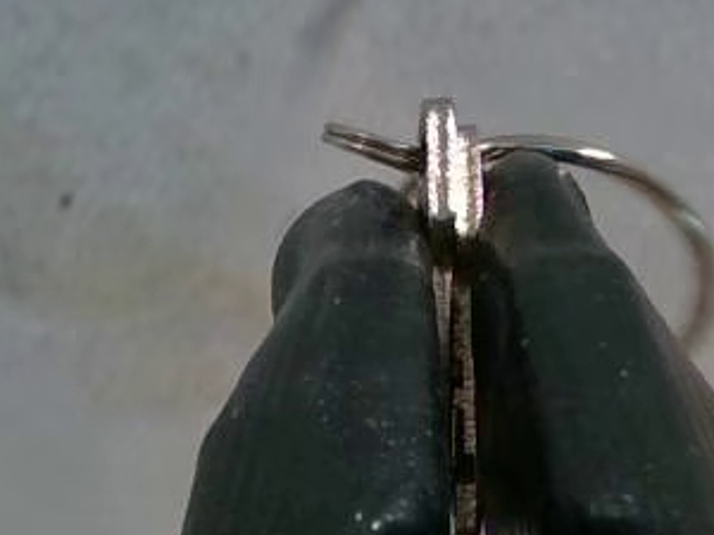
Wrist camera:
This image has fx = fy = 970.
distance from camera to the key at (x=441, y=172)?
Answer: 9.4 centimetres
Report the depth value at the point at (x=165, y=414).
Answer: 23.5 centimetres
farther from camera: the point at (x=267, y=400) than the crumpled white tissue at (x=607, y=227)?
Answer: I can't answer that: there isn't a crumpled white tissue in the photo.
